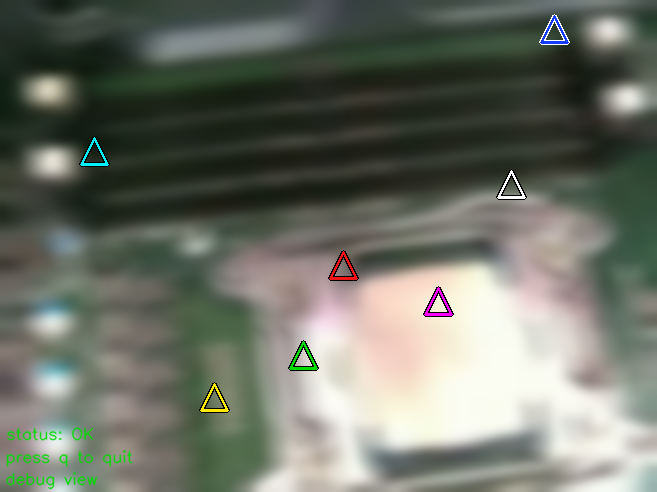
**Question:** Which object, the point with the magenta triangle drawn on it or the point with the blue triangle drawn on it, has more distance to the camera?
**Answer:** the point with the blue triangle drawn on it

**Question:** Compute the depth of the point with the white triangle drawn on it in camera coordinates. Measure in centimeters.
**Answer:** roughly 21.4 cm

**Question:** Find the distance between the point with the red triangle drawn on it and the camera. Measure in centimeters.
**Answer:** roughly 19.8 cm

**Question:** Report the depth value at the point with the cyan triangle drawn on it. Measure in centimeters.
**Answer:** roughly 20.0 cm

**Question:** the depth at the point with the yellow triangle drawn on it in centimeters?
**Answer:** roughly 19.3 cm

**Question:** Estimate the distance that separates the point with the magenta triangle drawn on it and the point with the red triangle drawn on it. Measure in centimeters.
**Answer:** roughly 2.5 cm

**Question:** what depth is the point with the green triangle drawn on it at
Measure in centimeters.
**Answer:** roughly 19.2 cm

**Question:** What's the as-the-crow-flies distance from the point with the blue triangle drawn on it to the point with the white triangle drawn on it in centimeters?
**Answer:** roughly 5.1 cm

